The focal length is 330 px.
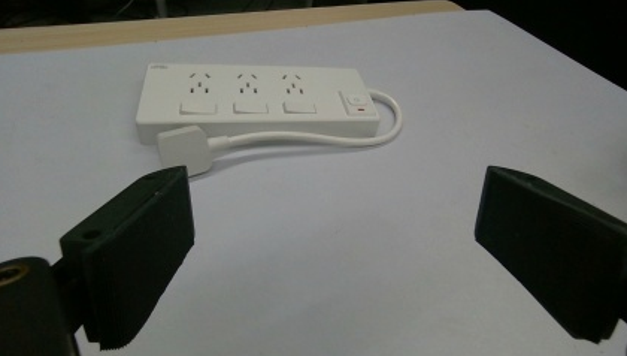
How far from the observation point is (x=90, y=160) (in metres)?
0.254

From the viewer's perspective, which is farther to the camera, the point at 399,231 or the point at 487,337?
the point at 399,231

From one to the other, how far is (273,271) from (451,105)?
28.7 cm

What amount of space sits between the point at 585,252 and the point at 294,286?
17.1 centimetres

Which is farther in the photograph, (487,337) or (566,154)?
(566,154)

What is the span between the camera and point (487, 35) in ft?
1.740

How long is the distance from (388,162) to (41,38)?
0.433m

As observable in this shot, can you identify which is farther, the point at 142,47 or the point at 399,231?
the point at 142,47

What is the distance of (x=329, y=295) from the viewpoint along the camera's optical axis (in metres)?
0.213

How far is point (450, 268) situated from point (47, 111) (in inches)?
14.15

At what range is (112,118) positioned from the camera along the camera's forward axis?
0.286 m

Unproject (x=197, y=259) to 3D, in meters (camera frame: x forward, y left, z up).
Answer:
(0.215, 0.077, -0.054)

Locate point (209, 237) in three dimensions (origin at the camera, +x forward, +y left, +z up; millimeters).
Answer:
(227, 73, -41)

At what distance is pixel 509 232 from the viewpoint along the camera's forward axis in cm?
8.6

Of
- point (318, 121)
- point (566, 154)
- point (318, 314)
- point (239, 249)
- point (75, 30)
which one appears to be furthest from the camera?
point (75, 30)

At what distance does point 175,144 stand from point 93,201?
7.1 centimetres

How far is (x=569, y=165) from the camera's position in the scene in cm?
34.1

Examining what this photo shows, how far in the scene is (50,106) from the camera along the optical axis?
0.285m

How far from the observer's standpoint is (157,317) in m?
0.189

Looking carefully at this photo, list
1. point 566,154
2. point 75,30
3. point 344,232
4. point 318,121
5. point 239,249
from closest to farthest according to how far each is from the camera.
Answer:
1. point 239,249
2. point 344,232
3. point 318,121
4. point 566,154
5. point 75,30

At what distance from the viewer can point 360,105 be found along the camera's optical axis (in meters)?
0.306

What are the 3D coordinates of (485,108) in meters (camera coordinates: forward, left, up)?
(0.385, -0.206, 0.083)

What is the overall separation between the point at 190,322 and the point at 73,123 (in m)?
0.206
